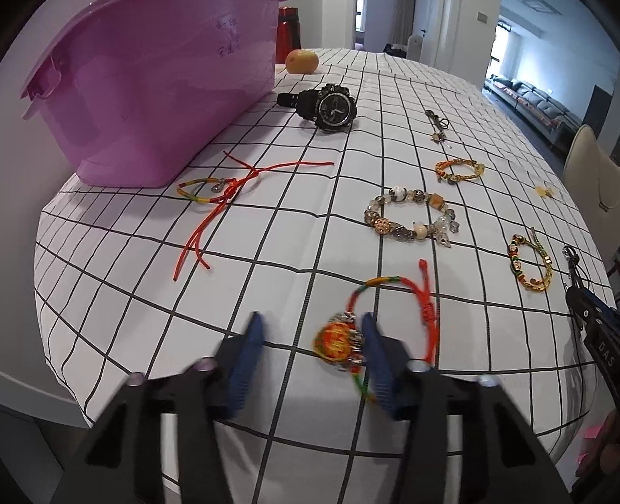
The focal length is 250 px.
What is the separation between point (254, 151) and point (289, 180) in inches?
2.57

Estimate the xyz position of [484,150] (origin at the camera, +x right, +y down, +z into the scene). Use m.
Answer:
(0.247, -0.146, 0.261)

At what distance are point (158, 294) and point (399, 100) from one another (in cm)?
43.6

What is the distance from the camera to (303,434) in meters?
0.091

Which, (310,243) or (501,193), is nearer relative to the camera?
(310,243)

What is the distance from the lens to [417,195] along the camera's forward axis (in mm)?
180

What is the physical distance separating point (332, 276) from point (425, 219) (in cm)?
9.0

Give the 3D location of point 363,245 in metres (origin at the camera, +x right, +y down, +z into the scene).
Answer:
(0.035, -0.004, 0.157)

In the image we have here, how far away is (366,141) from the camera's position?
0.239m

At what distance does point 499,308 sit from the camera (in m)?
0.126

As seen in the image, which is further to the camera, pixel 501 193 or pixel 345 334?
pixel 501 193

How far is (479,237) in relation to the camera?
0.534 feet

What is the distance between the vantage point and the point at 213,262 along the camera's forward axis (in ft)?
0.490

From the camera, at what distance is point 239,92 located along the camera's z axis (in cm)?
25.3

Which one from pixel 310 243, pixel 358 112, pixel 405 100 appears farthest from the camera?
pixel 405 100

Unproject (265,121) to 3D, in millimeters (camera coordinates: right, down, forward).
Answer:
(-56, -164, 274)

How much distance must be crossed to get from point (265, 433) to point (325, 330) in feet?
0.200

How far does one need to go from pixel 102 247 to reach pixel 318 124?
246 millimetres

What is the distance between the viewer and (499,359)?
4.17 inches

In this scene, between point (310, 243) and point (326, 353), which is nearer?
point (326, 353)

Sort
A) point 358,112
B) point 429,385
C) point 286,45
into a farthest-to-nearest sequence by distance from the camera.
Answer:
point 286,45 → point 358,112 → point 429,385

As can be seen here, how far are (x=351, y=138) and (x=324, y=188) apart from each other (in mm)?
95

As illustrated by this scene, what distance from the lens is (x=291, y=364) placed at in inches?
4.44
